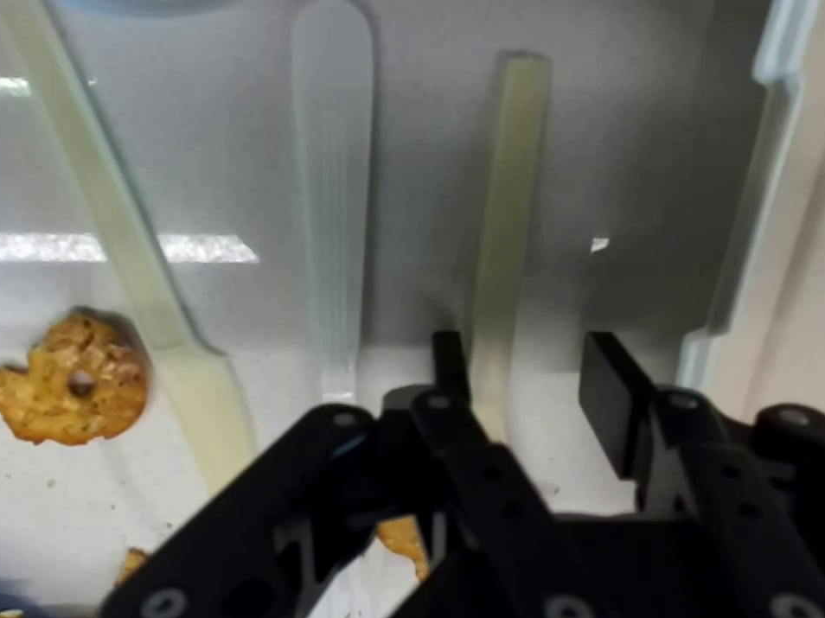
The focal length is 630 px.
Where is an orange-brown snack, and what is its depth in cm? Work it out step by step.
Position in the image: (66, 413)
Endpoints: (37, 344), (99, 435)
Apparent size = √((99 - 37)² + (435 - 344)²) = 110 px
Physical size ≈ 2.8 cm
Distance = focal length · physical size / apparent size = 630 · 2.8 / 110 = 16.0 cm
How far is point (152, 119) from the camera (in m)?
0.137
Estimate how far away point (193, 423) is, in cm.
17.0
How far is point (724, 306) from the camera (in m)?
0.175
